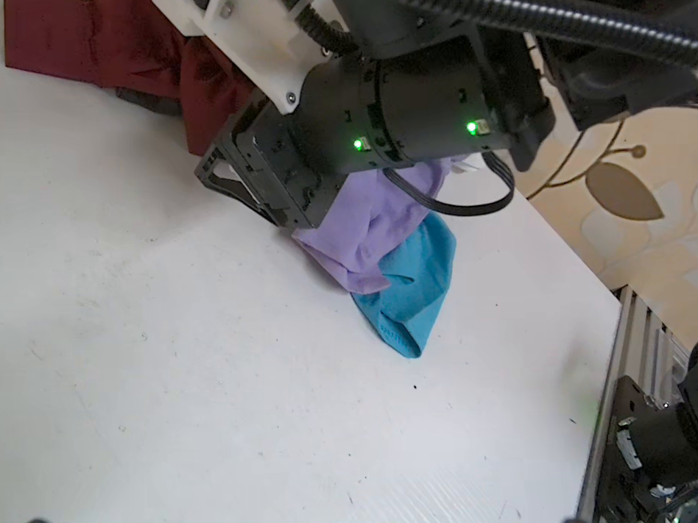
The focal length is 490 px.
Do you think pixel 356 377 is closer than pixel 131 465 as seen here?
No

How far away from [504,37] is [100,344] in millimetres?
250

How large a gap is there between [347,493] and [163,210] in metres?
0.22

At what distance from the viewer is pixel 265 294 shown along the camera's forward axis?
0.36 metres

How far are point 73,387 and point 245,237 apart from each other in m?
0.17

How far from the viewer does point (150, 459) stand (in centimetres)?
25.7

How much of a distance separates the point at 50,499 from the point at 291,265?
0.22 m

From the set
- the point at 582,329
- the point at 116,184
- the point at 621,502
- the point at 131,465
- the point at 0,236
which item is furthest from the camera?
the point at 582,329

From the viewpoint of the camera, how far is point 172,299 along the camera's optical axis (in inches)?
12.43

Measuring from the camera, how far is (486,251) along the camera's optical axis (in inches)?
22.92

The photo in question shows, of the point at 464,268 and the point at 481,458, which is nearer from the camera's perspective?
the point at 481,458

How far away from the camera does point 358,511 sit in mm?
314

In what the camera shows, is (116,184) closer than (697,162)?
Yes

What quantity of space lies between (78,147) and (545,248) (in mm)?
572

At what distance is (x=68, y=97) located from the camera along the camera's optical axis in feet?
1.16

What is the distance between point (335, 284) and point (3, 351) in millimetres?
240

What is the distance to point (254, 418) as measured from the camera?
305mm

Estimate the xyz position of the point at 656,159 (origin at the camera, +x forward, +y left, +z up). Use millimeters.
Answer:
(711, -416, 129)

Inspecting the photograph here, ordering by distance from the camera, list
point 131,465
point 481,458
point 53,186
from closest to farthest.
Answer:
point 131,465
point 53,186
point 481,458

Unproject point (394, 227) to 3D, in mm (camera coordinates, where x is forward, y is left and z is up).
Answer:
(438, -38, 27)

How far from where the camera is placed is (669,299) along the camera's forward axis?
2.528ft

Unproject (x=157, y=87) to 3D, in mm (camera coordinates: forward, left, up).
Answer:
(385, 155, 130)

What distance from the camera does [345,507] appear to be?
309 mm
